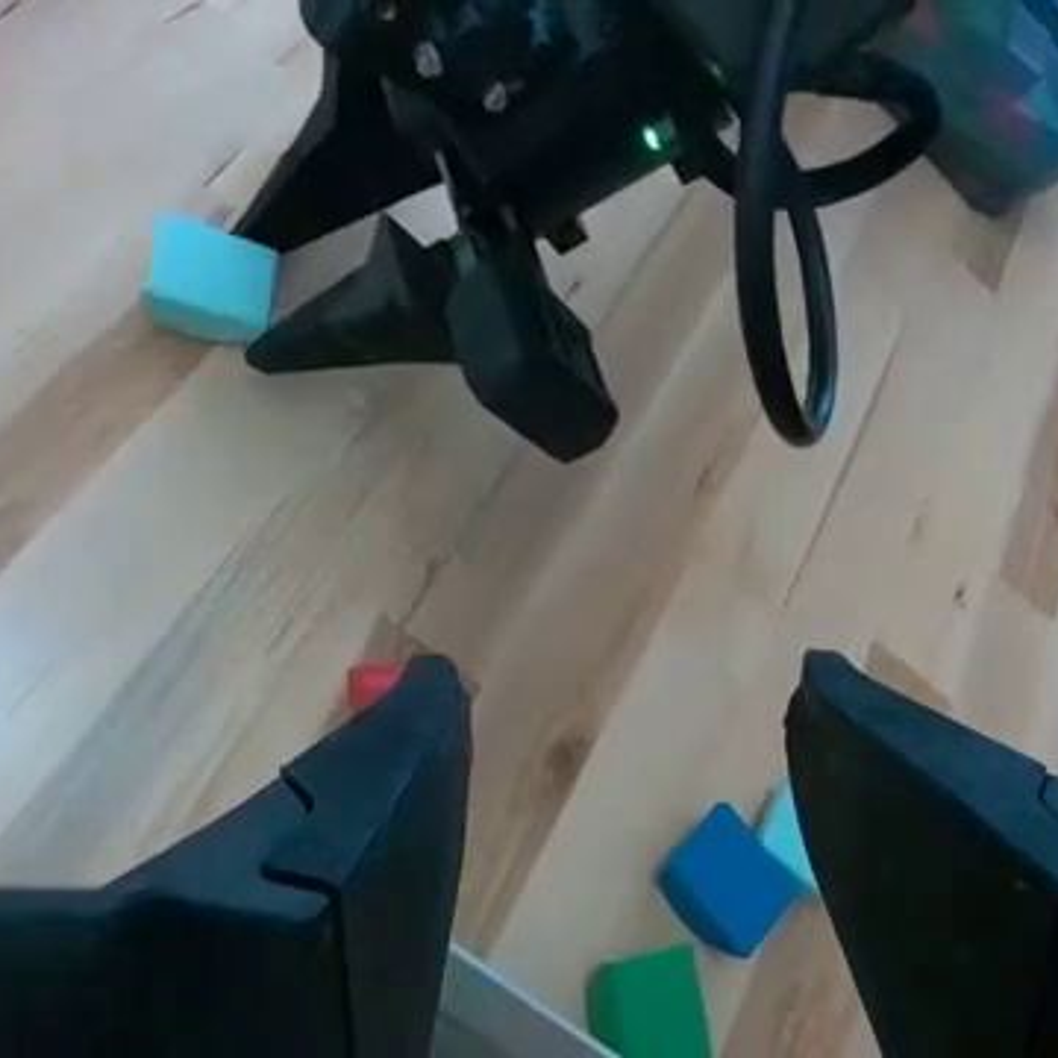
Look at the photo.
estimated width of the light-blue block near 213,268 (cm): 3
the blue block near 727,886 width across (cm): 4
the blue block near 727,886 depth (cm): 30
